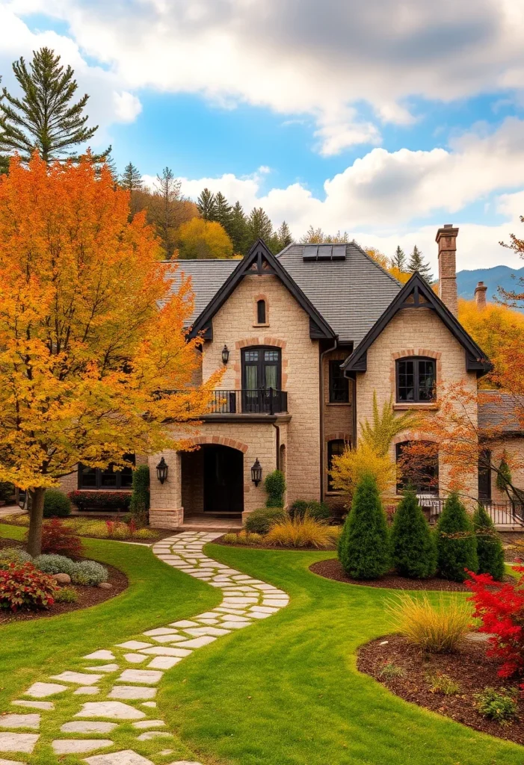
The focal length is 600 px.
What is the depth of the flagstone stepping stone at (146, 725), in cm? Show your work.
Opposite edges: (131, 726), (164, 723)
Real span: about 33.4 cm
Span in the image = sqrt((164 - 131)^2 + (726 - 723)^2) = 33 px
Distance from the camera = focal length * real span / span in the image = 600 * 33.4 / 33 = 607.3 cm
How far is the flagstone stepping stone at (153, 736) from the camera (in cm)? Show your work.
Opposite edges: (137, 737), (171, 734)
Real span: about 33.6 cm
Span in the image = sqrt((171 - 137)^2 + (737 - 734)^2) = 34 px
Distance from the camera = focal length * real span / span in the image = 600 * 33.6 / 34 = 592.9 cm
